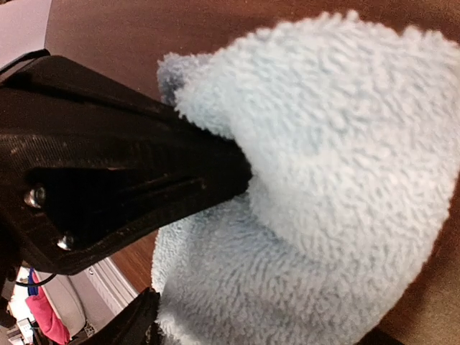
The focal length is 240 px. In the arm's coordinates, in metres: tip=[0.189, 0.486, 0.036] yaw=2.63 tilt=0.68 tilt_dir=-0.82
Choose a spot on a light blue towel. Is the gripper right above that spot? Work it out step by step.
Light blue towel: at (262, 284)
Spot straight below the gripper: (263, 277)
Offset right in the picture ~ 0.021 m
Offset up in the picture ~ 0.031 m (measured in the arm's xy plane; from this camera angle, the point appears below the landing spot)
Picture right, in the arm's axes = (cos(yaw), sin(yaw)) = (cos(2.63), sin(2.63)) = (-0.872, 0.490)
Picture up, in the arm's axes = (-sin(yaw), cos(yaw)) = (-0.490, -0.872)
Move = offset right * picture right + offset up * picture up = 0.021 * (-0.872, 0.490) + 0.031 * (-0.490, -0.872) = (-0.034, -0.017) m
New position = tip + move = (0.189, 0.486) + (-0.034, -0.017) = (0.155, 0.469) m
Length of the move = sqrt((-0.034)**2 + (-0.017)**2) = 0.038 m
Lined up (within 0.02 m)? 0.038 >= 0.02, so no
